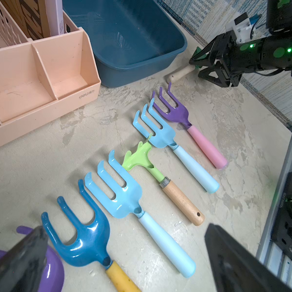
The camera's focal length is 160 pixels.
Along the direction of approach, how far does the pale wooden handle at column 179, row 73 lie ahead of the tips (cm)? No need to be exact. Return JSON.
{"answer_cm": 38}
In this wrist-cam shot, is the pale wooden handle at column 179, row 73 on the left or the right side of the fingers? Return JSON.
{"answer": "right"}
